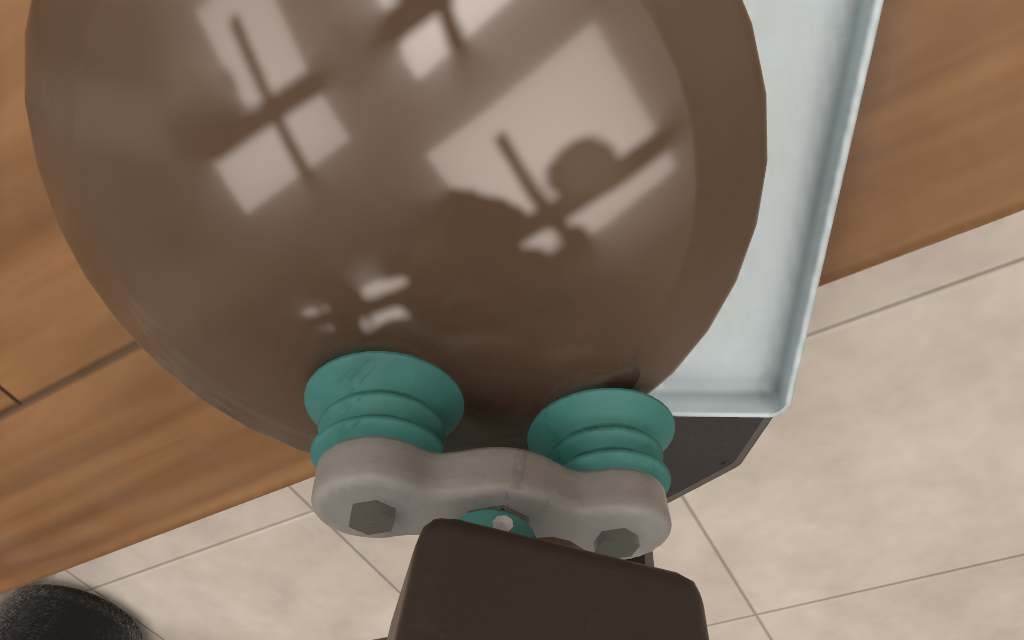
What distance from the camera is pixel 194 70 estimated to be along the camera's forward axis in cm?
11.5

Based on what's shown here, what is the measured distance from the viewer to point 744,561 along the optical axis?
1656 mm

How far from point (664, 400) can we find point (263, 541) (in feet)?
5.55

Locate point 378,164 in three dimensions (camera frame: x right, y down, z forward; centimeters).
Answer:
(-2.2, -2.6, 11.6)

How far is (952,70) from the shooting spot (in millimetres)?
226

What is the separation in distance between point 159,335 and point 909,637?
2114 mm

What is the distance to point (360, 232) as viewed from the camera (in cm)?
12.1

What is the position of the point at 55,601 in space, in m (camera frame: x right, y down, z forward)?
(-1.225, 0.756, 1.885)

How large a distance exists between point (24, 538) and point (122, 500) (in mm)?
84

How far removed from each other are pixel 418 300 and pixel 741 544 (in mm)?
1674

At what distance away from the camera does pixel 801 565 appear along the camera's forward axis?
1.65 metres

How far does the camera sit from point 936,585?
5.420 feet

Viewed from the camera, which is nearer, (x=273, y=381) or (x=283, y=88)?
(x=283, y=88)

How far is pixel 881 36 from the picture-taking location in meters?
0.22

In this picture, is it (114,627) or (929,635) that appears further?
(114,627)

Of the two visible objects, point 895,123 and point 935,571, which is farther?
point 935,571

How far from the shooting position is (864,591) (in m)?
1.69

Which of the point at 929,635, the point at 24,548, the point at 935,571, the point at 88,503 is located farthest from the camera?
the point at 929,635

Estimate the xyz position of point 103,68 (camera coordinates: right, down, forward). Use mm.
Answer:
(-69, -43, 119)

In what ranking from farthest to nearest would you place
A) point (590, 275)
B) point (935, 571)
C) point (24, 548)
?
1. point (935, 571)
2. point (24, 548)
3. point (590, 275)

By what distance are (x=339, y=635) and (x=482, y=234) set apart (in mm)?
2126

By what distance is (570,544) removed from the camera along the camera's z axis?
0.08 meters
